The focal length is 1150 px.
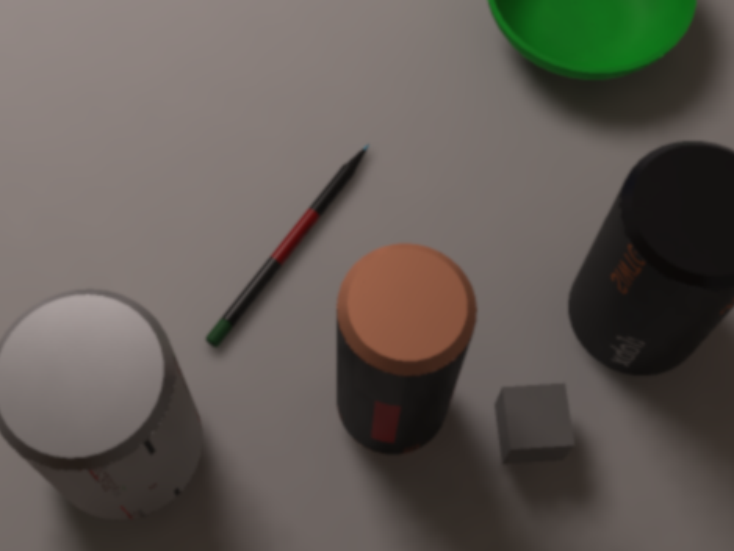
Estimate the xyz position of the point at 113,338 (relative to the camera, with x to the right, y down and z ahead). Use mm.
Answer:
(-100, 25, 450)

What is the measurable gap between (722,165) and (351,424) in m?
0.20

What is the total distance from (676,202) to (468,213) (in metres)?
0.15

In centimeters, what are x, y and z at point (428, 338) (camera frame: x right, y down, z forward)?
(2.3, 2.3, 42.8)

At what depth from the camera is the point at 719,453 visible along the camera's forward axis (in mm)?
552

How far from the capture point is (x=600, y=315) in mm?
527

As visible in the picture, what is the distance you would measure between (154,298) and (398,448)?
145 mm

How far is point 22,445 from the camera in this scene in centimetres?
43.4

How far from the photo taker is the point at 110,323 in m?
0.45

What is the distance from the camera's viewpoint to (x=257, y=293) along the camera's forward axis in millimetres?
571

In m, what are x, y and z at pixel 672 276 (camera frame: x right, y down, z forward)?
(0.119, 0.000, 0.457)

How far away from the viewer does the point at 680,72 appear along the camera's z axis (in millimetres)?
632

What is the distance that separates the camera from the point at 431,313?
432 mm

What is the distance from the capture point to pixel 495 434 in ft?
1.81

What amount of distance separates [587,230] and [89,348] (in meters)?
0.27

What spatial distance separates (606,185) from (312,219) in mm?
155

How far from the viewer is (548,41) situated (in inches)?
24.90
